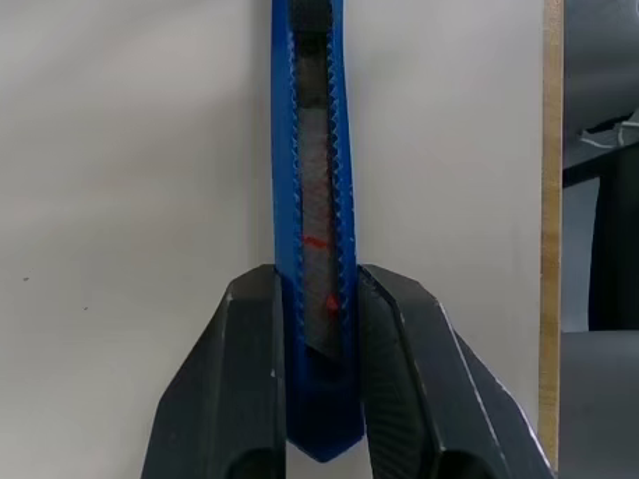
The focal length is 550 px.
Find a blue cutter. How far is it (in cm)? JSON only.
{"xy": [313, 176], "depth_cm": 9.6}
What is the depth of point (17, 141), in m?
0.102
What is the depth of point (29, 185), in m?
0.102
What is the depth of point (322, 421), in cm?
8.8
